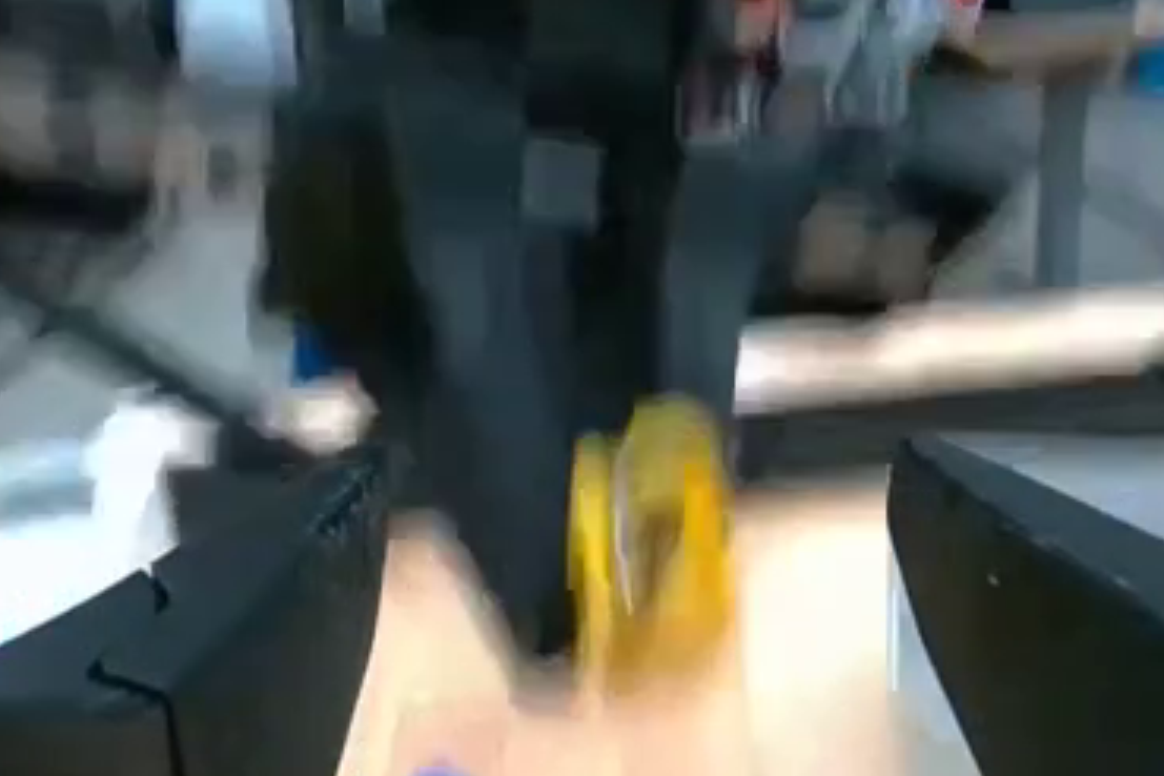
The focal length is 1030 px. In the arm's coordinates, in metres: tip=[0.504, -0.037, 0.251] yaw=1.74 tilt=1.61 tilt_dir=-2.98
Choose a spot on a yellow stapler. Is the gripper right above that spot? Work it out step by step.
Yellow stapler: at (651, 544)
Going straight down, the gripper lands at: (636, 482)
Offset right in the picture ≈ 0.001 m
Offset up in the picture ≈ -0.007 m
Picture right, in the arm's axes = (cos(yaw), sin(yaw)) = (cos(1.74), sin(1.74)) = (-0.168, 0.986)
Picture up, in the arm's axes = (-sin(yaw), cos(yaw)) = (-0.986, -0.168)
Move = offset right × picture right + offset up × picture up = 0.001 × (-0.168, 0.986) + (-0.007) × (-0.986, -0.168) = (0.007, 0.002) m
New position = tip + move = (0.504, -0.037) + (0.007, 0.002) = (0.511, -0.035) m
Length of the move = √(0.007² + 0.002²) = 0.007 m
Lined up (within 0.02 m)? 0.007 < 0.02, so yes
